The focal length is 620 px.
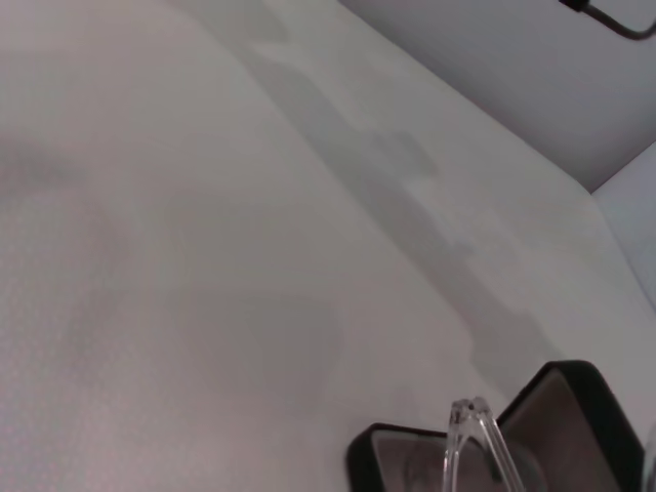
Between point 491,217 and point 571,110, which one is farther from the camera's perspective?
point 571,110

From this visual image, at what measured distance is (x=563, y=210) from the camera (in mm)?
592

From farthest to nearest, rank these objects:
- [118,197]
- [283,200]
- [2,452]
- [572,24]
[572,24], [283,200], [118,197], [2,452]

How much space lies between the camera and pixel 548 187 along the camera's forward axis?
2.004ft

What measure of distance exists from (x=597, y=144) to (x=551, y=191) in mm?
96

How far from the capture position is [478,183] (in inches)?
19.32

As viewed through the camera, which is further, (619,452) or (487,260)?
(487,260)

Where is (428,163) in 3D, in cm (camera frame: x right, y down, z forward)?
(6.8, -6.2, 45.1)

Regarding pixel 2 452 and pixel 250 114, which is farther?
pixel 250 114

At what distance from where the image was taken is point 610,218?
25.41 inches

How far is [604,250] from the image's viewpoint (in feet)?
1.949

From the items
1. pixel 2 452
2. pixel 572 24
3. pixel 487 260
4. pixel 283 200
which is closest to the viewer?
pixel 2 452

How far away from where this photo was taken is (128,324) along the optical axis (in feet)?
0.651

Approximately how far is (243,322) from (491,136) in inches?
16.86

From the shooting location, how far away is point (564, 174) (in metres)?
0.679

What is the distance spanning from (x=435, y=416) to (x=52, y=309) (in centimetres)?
16.2

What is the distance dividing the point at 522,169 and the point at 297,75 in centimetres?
28.2

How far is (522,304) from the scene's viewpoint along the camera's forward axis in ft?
1.315

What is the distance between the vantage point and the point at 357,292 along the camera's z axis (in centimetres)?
29.0

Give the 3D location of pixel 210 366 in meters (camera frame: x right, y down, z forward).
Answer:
(-0.042, 0.040, 0.209)

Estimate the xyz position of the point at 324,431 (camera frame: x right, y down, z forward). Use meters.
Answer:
(-0.004, 0.066, 0.223)

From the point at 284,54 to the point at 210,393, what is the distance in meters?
0.269
